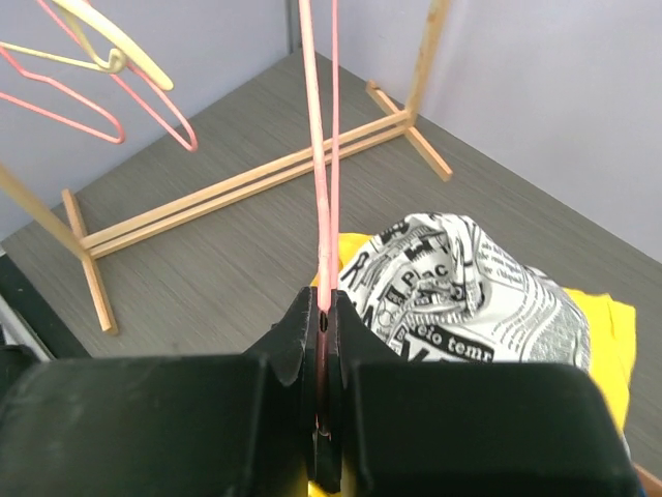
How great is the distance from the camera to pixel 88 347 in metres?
0.561

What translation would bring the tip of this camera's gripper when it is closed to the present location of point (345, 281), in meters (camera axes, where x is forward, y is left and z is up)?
(0.271, -0.017, -0.016)

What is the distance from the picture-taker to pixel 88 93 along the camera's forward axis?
622mm

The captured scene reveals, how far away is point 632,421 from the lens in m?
0.539

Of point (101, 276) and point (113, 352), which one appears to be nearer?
point (113, 352)

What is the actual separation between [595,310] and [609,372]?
75 millimetres

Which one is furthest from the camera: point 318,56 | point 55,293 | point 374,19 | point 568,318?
point 318,56

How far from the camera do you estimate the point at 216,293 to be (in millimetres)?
607

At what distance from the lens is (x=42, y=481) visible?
2.9 cm

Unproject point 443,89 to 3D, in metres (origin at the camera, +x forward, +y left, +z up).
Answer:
(0.734, -0.202, 0.289)

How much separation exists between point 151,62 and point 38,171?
0.490m

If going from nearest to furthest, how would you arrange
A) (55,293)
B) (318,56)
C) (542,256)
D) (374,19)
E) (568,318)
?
(568,318), (55,293), (542,256), (374,19), (318,56)

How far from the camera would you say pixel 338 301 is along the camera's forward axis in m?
0.125

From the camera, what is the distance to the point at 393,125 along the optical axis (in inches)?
30.78

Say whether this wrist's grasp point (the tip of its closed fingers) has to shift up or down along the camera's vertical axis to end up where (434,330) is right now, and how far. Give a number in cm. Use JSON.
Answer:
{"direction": "down", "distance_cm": 6.7}

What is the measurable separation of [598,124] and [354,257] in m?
0.445

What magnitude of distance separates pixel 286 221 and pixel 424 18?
15.88 inches

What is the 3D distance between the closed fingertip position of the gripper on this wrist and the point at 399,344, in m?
0.255

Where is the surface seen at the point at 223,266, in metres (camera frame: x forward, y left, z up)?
(0.628, 0.168, -0.029)

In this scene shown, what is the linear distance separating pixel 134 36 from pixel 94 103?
12.2 centimetres

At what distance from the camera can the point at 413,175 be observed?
731 millimetres

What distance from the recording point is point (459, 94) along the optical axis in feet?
2.351

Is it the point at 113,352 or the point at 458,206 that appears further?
the point at 458,206

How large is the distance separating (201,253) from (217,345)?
15.3 cm

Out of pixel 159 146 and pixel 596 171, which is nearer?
pixel 596 171

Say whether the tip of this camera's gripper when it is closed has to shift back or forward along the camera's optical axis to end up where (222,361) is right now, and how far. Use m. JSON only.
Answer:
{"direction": "back", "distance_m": 0.114}

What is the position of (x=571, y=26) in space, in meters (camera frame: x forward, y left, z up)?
(0.527, -0.314, 0.291)
